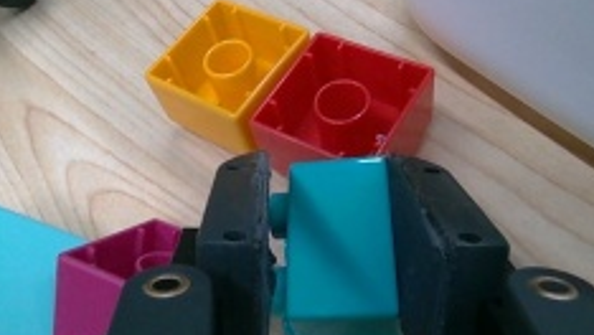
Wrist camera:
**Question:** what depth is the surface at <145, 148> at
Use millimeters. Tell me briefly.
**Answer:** 158 millimeters.

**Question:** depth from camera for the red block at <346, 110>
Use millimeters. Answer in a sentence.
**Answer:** The red block at <346, 110> sits about 132 millimeters away.

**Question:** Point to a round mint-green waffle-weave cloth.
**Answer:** I'd need a view that shows the round mint-green waffle-weave cloth, and this one doesn't.

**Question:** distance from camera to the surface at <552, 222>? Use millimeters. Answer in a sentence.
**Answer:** I'd estimate 125 millimeters.

